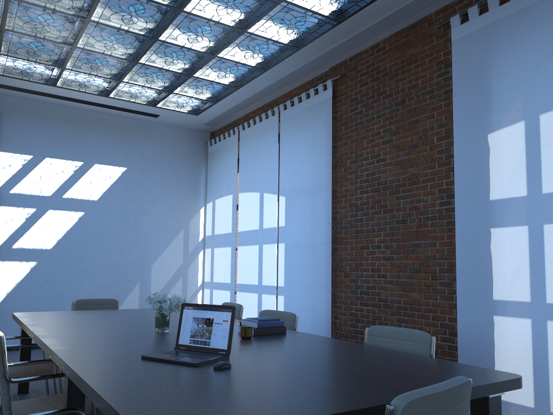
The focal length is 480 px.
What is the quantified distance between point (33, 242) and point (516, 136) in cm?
700

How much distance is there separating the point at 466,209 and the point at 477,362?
1374 mm

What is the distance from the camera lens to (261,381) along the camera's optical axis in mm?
2069

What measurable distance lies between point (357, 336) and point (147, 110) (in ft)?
17.3

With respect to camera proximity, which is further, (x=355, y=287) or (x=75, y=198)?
(x=75, y=198)

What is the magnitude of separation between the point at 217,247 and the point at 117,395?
273 inches

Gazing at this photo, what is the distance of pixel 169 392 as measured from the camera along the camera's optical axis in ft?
6.12

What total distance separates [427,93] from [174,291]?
5814 mm

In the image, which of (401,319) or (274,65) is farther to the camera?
(274,65)

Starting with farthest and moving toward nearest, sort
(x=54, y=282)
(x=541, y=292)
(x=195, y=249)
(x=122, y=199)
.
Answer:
(x=195, y=249) → (x=122, y=199) → (x=54, y=282) → (x=541, y=292)

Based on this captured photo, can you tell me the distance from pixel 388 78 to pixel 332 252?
219cm

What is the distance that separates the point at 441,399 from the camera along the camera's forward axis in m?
1.54

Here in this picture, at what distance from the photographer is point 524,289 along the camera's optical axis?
12.9 ft

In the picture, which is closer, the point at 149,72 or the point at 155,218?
the point at 149,72

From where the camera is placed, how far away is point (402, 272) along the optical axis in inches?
202

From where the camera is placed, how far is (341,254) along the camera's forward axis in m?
5.98

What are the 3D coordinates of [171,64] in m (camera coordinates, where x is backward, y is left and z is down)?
(-6.40, 1.41, -2.17)

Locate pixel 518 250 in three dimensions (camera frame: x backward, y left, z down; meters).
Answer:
(-3.99, -2.02, 0.20)

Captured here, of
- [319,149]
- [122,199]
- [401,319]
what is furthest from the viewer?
[122,199]

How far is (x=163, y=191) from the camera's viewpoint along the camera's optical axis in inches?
350

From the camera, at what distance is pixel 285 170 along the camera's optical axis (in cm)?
701

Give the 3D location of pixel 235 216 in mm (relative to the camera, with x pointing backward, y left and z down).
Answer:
(-8234, 711, -175)

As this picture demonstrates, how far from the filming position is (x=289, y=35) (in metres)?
5.58
